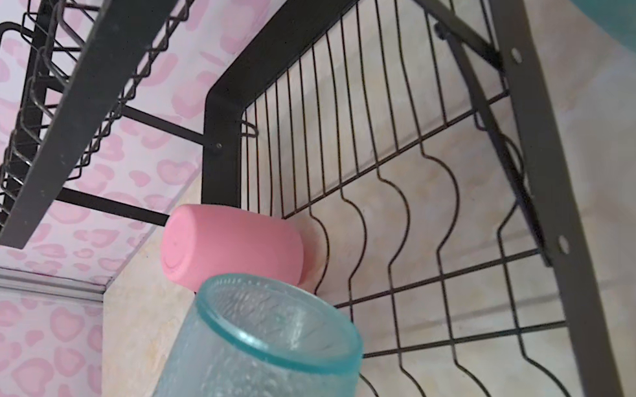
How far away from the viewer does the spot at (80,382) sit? 76.3 centimetres
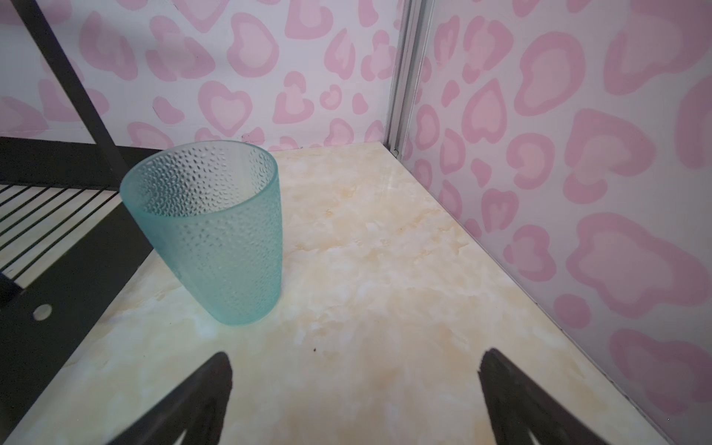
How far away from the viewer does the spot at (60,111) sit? 32.1 centimetres
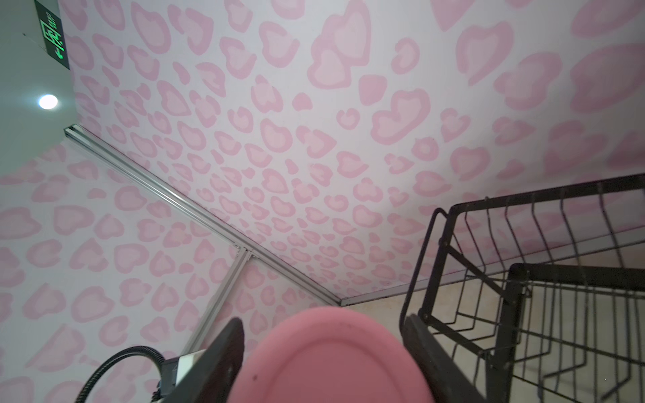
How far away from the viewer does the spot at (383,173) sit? 44.0 centimetres
